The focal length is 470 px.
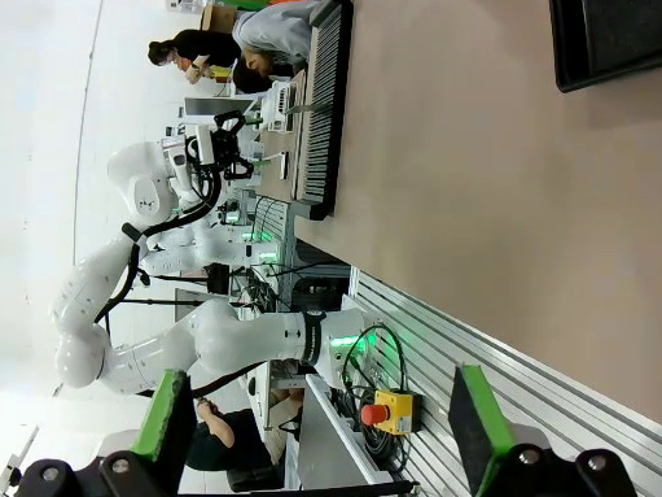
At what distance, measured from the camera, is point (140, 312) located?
187.98 inches

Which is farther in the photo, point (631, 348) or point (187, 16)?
point (187, 16)

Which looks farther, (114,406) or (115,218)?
(115,218)

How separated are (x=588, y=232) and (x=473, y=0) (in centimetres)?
31.0

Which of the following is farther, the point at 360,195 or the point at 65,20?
the point at 65,20

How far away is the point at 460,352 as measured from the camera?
715 mm

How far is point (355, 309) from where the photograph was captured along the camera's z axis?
1140 mm

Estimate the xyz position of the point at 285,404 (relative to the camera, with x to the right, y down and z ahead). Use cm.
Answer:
(-23.4, 82.1, 236.4)

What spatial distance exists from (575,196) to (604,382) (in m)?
0.143

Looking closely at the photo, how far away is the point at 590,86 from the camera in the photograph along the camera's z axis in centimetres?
28.2

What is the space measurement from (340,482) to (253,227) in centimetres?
218.8

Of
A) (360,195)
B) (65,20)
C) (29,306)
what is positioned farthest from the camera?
(29,306)

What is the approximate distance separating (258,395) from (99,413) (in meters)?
2.717

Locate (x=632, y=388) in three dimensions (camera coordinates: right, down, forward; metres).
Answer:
(0.206, 0.094, 0.260)

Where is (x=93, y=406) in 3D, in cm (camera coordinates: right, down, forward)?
(-241.6, 163.3, 416.7)

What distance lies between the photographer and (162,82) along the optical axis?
458.2 centimetres

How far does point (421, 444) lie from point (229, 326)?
1.549 ft

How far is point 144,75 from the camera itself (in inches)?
177.80

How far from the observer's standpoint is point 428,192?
22.23 inches

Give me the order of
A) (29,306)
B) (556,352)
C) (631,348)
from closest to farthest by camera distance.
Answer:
(631,348) < (556,352) < (29,306)

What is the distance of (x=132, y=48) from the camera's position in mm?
4420

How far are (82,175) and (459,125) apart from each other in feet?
16.475

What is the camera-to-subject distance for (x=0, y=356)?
180.64 inches
